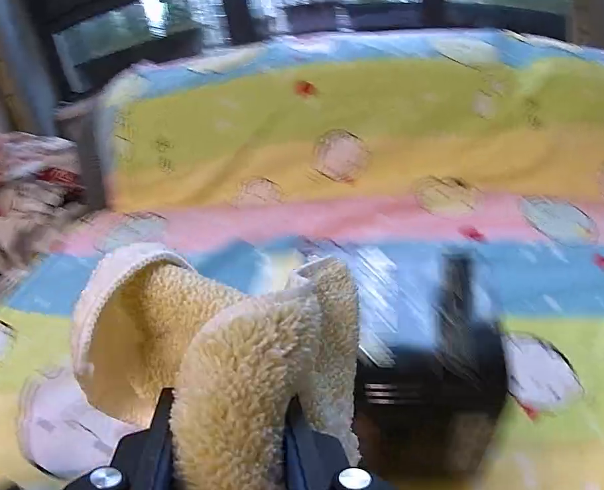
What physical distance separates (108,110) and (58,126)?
0.705 metres

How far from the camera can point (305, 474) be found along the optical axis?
7.6cm

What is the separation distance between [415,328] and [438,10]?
1.176 meters

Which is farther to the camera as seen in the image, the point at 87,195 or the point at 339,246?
the point at 87,195

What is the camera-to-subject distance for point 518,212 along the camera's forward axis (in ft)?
1.505

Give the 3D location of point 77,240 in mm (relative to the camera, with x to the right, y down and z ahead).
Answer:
(-329, -15, 542)

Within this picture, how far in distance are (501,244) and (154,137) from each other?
51.1cm

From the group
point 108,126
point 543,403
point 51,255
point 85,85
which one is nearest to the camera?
point 543,403

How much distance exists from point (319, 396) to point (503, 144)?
524mm

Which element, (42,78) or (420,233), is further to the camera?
(42,78)

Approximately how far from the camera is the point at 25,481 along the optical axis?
0.229m

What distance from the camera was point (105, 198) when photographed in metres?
0.643

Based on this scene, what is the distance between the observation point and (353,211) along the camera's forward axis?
0.499m

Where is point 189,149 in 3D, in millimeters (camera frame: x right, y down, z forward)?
(-167, -149, 600)

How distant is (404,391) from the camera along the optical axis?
0.177m

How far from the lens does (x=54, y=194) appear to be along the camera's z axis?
25.69 inches

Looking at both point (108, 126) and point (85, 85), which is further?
point (85, 85)

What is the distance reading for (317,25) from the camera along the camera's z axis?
1.178 m

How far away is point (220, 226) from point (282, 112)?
0.630ft

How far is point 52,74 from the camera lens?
1.141 meters

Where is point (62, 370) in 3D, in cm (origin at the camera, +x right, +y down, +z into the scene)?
(-22.7, 11.7, 32.8)

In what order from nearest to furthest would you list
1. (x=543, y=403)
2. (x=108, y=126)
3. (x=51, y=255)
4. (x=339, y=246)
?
(x=543, y=403) → (x=339, y=246) → (x=51, y=255) → (x=108, y=126)

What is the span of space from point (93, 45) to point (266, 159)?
3.335 feet
